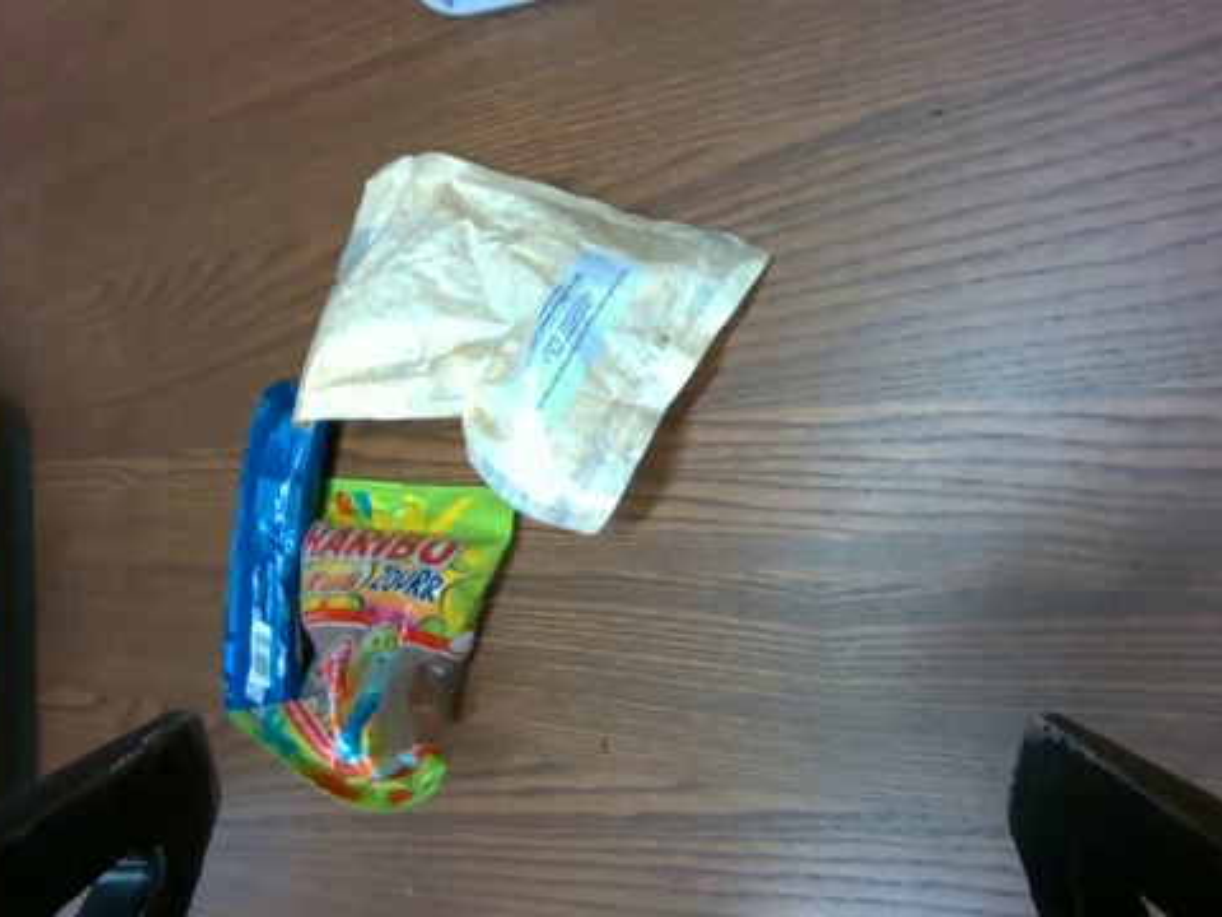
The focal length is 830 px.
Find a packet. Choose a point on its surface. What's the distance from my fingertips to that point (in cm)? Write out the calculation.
Where the fingertips would meet: at (606, 758), depth: about 9.5 cm
Packet: at (528, 314), depth: about 36.3 cm
Ahead = object depth - fingertip depth = 36.3 - 9.5 = 26.8 cm
Right of the fingertips: about -3.5 cm
Down from the fingertips: about -9.6 cm
Straight-line distance = sqrt(ahead^2 + right^2 + down^2) = sqrt(26.8^2 + (-3.5)^2 + (-9.6)^2) = 28.7 cm
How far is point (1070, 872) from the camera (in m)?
0.083
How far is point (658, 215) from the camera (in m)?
0.382
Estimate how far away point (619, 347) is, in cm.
34.0
